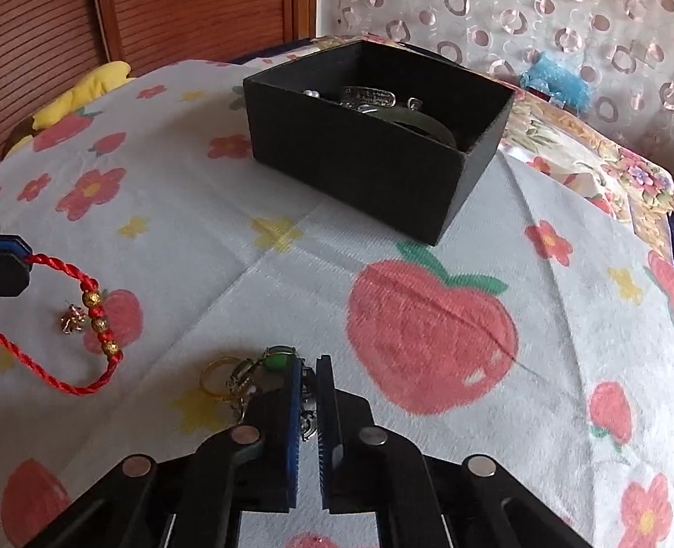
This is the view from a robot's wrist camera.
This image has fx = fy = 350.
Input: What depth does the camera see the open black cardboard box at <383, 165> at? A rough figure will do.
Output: 0.15 m
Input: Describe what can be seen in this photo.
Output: A black gripper reaches over a white cloth printed with strawberries, flowers and stars, where a few pieces of jewelry lie near its jaws. An open black box with more jewelry inside stands further back. A red braided cord with gold-colored beads is at the left, beside the tip of a dark object.
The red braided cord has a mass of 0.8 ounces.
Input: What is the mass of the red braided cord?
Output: 0.8 ounces
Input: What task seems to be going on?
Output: Picking up or sorting jewelry
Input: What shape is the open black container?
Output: It is a rectangular box with straight sides.
